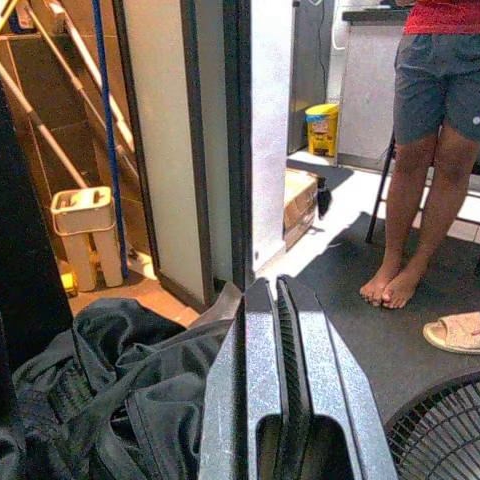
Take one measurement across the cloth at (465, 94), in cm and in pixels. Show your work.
Physical size ≈ 26.3 cm
Endpoints: (465, 35), (466, 137)
Apparent size = sqrt((466 - 465)^2 + (137 - 35)^2) = 102 px
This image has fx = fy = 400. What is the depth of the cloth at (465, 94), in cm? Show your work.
Depth = focal length * physical size / apparent size = 400 * 26.3 / 102 = 103.1 cm
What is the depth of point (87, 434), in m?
0.322
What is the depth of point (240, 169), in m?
1.108
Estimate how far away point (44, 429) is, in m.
0.343
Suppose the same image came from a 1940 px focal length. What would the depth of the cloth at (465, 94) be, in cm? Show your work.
Depth = focal length * physical size / apparent size = 1940 * 26.3 / 102 = 500.2 cm
